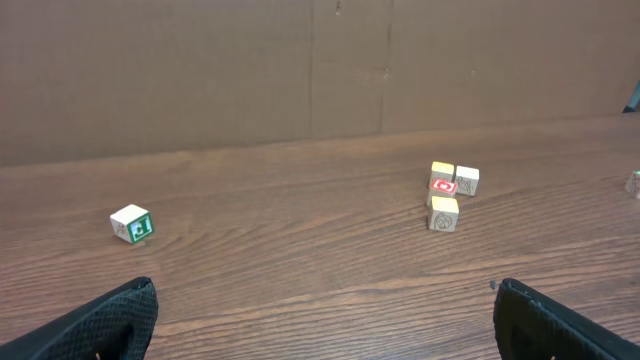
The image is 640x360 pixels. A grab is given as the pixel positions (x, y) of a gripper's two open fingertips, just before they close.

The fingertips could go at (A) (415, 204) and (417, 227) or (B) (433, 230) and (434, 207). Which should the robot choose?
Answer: B

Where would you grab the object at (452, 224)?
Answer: [[419, 217], [462, 222]]

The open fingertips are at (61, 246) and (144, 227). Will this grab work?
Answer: No

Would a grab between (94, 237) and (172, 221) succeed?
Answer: Yes

